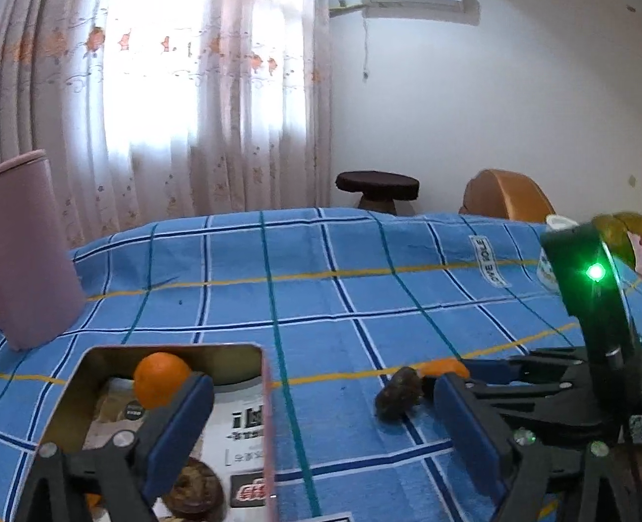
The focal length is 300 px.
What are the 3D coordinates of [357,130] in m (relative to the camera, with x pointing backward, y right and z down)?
(-2.362, 0.299, -1.111)

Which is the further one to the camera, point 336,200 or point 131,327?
point 336,200

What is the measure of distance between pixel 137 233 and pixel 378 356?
0.354m

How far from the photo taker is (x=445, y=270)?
38.3cm

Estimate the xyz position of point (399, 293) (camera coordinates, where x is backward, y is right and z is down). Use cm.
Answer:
(-33.6, 9.0, 3.6)

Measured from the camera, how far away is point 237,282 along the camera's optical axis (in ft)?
1.133

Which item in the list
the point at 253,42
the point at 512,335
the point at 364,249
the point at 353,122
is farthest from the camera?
the point at 353,122

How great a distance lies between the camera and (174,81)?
98.2 cm

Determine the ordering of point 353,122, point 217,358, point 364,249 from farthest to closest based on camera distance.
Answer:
point 353,122
point 364,249
point 217,358

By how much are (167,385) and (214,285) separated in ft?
0.598

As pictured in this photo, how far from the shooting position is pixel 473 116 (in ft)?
6.533

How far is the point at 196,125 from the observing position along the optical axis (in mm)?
1181

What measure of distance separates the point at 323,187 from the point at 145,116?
5.444 ft

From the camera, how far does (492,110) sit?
190.7 centimetres

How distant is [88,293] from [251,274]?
242mm

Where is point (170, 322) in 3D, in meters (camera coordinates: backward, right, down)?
(-0.282, -0.158, 0.061)

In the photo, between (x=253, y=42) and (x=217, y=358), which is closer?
(x=217, y=358)

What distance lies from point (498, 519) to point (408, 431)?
0.501 ft

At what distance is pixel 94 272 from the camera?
0.342m

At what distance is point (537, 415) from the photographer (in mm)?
90

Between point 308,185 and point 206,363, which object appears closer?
point 206,363

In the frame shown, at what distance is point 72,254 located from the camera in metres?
0.358

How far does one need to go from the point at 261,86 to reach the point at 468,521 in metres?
1.870
